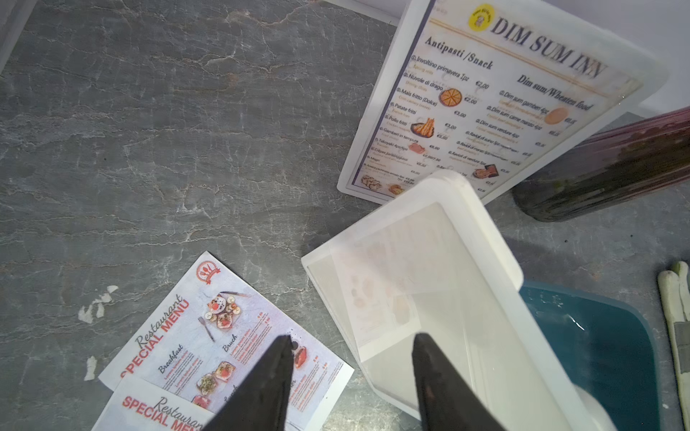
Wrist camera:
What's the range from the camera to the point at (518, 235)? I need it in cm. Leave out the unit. 36.1
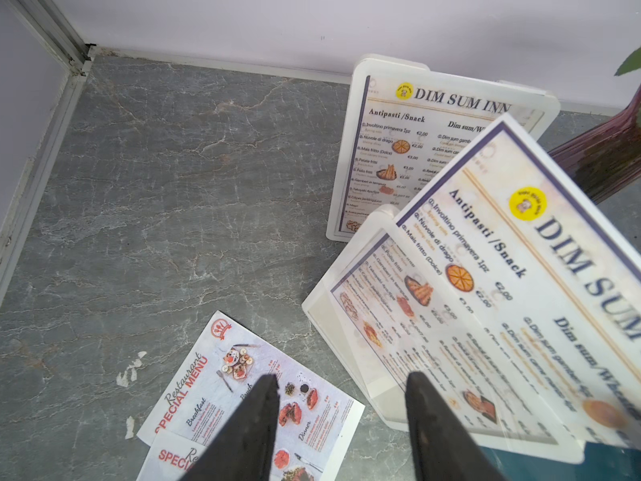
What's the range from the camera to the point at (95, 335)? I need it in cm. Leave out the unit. 32.9
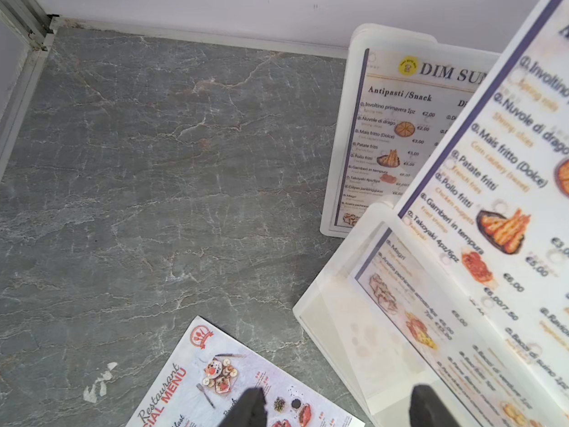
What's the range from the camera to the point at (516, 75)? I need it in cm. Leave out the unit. 11.2
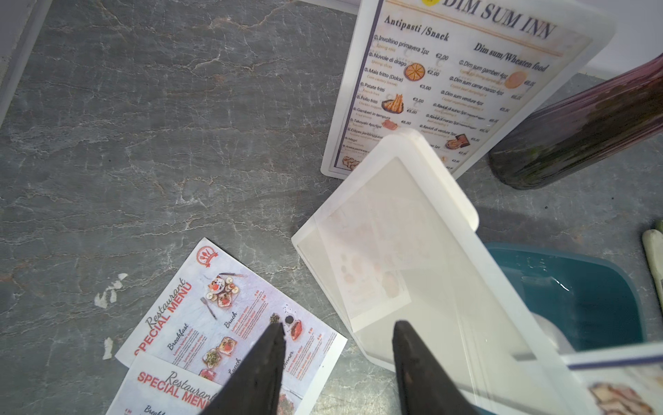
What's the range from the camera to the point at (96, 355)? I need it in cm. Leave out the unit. 24.2
